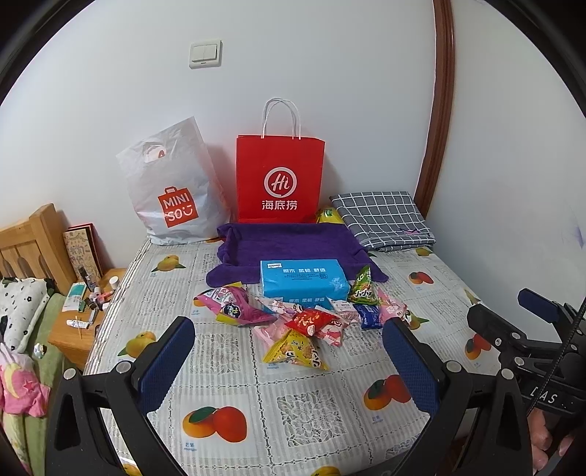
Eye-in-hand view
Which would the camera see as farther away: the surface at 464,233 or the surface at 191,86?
The surface at 464,233.
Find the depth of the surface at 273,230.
620 mm.
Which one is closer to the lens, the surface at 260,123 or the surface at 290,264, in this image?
The surface at 290,264.
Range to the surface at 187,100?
465 mm.
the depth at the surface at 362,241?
586 mm.
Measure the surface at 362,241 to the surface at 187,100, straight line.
627 mm.
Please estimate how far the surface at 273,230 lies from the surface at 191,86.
485 mm.
